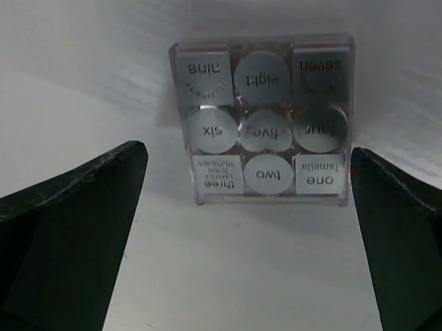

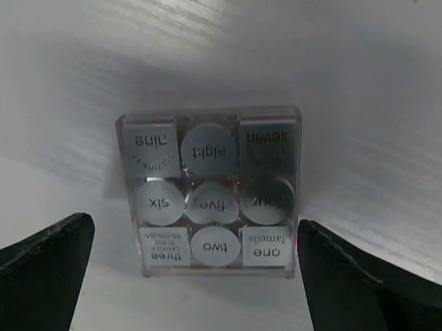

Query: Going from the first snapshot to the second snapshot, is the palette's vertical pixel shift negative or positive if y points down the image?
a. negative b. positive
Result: b. positive
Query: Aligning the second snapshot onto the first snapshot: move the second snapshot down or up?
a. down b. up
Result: b. up
